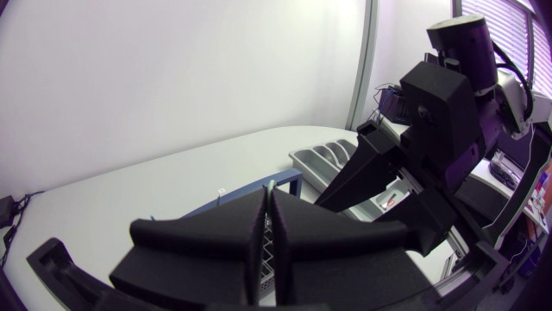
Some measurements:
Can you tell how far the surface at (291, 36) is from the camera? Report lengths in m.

0.792 meters

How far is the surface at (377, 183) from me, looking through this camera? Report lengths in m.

0.142 meters

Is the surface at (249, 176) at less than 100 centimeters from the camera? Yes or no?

yes

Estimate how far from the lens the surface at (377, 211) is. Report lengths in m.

0.441 meters

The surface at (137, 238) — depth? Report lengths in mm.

36 millimeters

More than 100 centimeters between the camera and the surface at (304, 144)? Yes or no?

no

